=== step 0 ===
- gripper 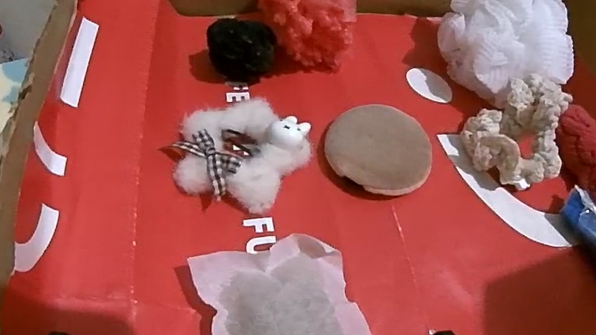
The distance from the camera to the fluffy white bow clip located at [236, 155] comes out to 17.8 centimetres.
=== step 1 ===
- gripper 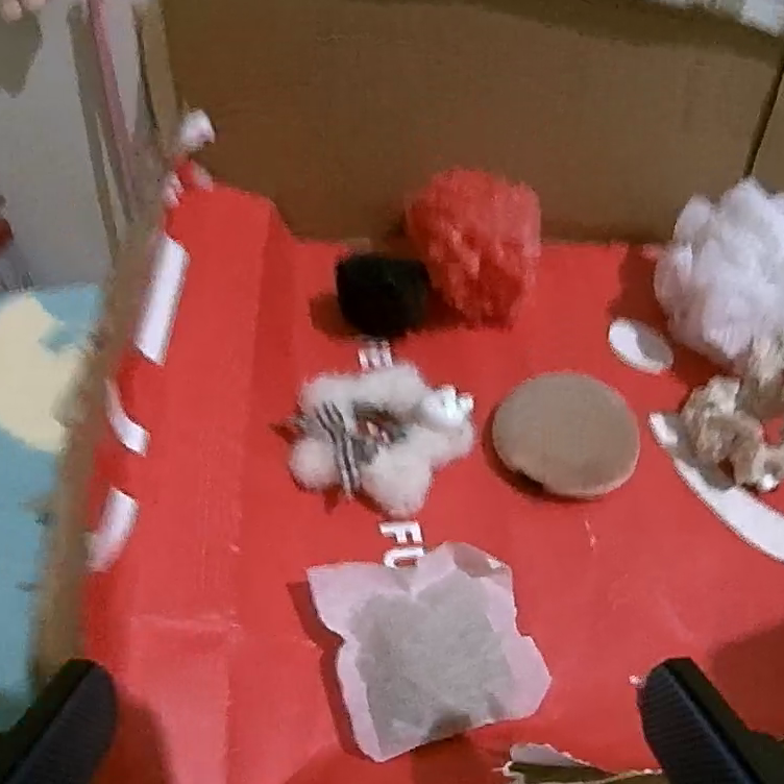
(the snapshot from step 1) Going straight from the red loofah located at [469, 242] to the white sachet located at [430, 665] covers 15.2 centimetres.
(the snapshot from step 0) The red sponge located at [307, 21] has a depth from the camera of 18.8 centimetres.
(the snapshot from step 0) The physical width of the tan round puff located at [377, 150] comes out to 5.3 centimetres.
